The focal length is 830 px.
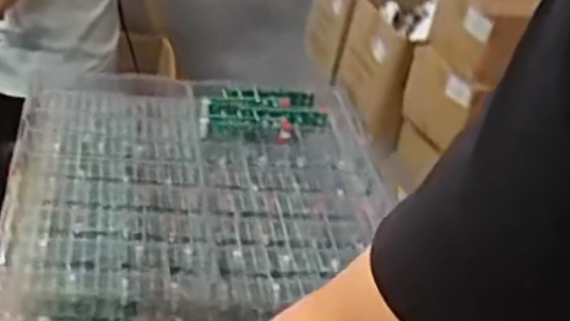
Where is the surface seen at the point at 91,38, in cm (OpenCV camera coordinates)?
(-39.5, -25.3, 167.8)

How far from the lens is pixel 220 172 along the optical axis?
860mm

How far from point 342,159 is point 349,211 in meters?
0.10

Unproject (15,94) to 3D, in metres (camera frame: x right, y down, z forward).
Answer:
(-0.562, -0.140, 1.680)

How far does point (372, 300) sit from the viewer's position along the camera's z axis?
371 millimetres

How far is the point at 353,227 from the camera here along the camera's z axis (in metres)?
0.81

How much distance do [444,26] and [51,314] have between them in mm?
2067

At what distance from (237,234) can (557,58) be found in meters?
0.52

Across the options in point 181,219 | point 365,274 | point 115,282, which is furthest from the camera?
point 181,219

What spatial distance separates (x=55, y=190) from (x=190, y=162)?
0.14m

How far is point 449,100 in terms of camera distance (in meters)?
2.52

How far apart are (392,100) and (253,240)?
81.03 inches

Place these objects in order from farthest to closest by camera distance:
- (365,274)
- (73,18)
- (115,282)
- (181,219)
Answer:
(73,18) > (181,219) > (115,282) > (365,274)

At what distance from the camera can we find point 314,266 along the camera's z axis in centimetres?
76.2

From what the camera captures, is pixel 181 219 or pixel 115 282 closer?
pixel 115 282

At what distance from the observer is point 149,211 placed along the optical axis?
777 millimetres

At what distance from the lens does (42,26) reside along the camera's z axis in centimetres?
163.3

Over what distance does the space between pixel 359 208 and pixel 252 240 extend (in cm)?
12.0

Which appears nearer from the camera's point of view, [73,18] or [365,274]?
[365,274]

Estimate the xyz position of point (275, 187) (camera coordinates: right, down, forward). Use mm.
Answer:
(-11, 28, 866)

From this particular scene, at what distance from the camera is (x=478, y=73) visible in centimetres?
222.4

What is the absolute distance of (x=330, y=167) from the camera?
0.91m

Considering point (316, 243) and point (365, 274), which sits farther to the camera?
point (316, 243)
